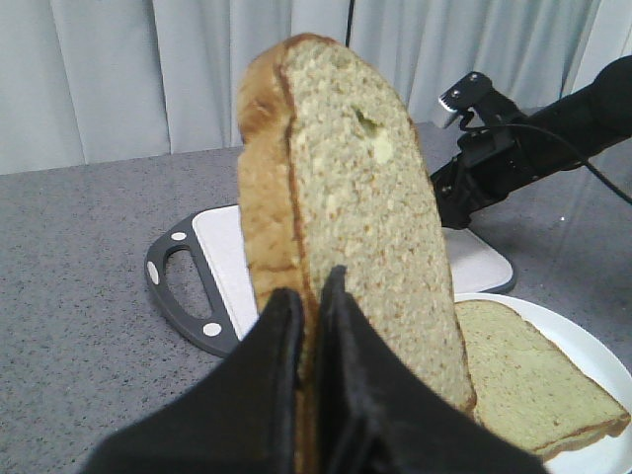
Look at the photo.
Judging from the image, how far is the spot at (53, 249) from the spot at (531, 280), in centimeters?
About 49.8 centimeters apart.
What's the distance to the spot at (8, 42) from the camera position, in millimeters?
That's 564 millimeters.
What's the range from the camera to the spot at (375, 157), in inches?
Looks like 6.9 inches.
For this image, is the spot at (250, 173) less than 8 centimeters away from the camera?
No.
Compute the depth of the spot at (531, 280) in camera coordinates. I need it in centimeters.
It's roughly 50.8 centimeters from the lens.
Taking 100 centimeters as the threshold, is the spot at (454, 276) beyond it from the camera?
No.
